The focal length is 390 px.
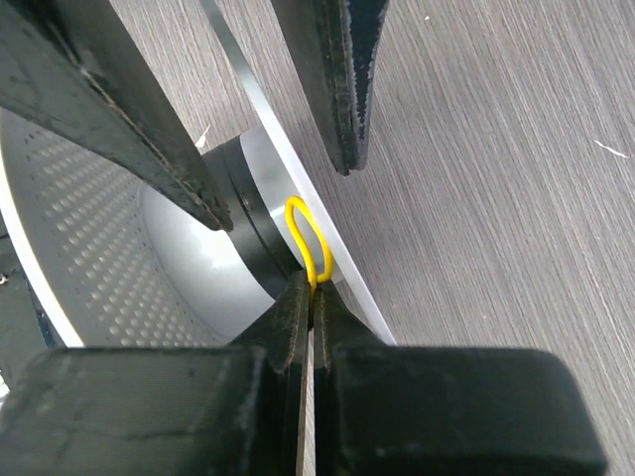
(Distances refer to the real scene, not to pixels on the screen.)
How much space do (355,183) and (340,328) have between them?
19.9cm

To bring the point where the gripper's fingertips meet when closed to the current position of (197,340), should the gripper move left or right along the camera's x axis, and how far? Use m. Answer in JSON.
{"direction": "left", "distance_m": 0.043}

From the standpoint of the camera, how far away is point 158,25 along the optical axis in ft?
0.958

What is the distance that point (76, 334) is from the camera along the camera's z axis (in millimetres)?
92

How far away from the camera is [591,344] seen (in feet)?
0.876

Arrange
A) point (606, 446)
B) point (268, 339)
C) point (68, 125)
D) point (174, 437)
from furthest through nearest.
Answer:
point (606, 446), point (268, 339), point (68, 125), point (174, 437)

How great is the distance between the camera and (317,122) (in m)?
0.107

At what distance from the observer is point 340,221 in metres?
0.280

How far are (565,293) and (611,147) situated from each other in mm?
107

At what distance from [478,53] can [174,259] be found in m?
0.254

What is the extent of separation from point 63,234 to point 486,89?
0.275 metres

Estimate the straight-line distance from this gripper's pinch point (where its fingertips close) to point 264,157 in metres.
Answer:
0.053

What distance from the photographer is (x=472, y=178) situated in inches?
10.81

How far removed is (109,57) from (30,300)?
0.988 feet

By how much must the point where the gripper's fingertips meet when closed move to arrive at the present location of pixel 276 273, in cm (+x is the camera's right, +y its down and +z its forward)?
(-1.4, -0.4, 0.2)

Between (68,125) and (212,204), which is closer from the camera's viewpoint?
(68,125)

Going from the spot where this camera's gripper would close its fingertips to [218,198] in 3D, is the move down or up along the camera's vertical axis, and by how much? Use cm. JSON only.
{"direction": "up", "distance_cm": 2.9}

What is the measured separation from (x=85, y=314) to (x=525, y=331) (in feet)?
0.888

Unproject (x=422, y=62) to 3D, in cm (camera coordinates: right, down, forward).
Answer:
(7.4, -12.6, 27.8)

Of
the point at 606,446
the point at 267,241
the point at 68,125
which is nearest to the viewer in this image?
the point at 68,125

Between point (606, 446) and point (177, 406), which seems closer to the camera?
point (177, 406)

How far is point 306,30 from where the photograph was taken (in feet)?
0.251

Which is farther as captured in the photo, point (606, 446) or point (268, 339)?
point (606, 446)

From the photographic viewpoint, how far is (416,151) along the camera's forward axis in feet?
0.910

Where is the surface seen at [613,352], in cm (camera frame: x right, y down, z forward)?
(20.4, 8.0, 26.6)

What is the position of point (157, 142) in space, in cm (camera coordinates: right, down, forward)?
(-3.2, -1.9, 7.6)

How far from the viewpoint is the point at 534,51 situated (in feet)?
0.897
